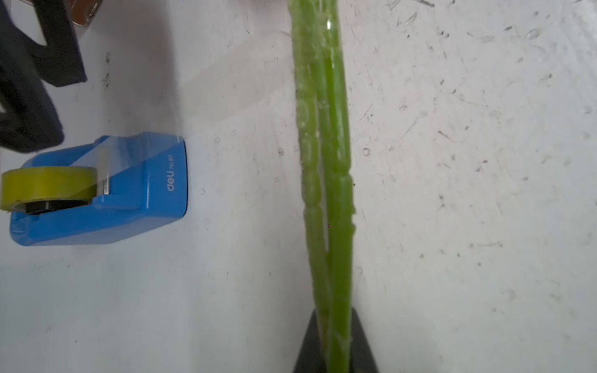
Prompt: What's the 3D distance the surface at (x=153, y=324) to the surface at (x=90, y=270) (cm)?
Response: approx. 9.0 cm

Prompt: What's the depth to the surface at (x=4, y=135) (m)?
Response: approx. 0.108 m

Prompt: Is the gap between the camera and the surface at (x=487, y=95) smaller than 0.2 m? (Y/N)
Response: Y

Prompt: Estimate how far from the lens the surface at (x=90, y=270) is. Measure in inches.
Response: approx. 10.0 in

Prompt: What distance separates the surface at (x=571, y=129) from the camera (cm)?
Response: approx. 8.4 cm

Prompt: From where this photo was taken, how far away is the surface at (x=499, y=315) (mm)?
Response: approx. 95 mm

